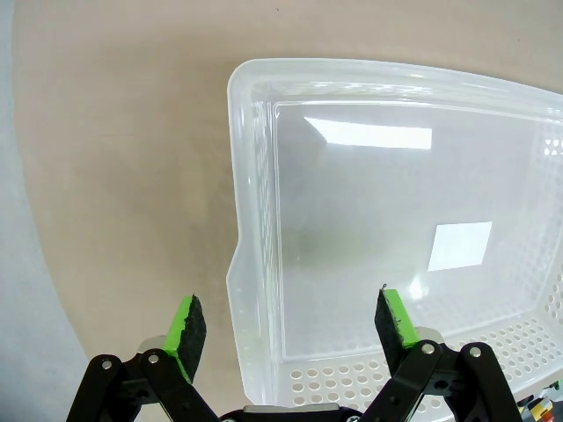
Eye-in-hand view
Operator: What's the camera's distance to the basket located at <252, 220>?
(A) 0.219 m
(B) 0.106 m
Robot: B
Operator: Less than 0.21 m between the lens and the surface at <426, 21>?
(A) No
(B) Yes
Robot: B
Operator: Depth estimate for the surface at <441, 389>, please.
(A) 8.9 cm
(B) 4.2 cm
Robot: A
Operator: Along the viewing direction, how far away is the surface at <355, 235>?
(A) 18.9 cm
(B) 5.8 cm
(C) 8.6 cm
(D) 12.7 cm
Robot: A
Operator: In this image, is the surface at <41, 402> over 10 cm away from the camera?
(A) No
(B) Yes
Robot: B
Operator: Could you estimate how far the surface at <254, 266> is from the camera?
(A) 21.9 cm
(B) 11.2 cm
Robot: B
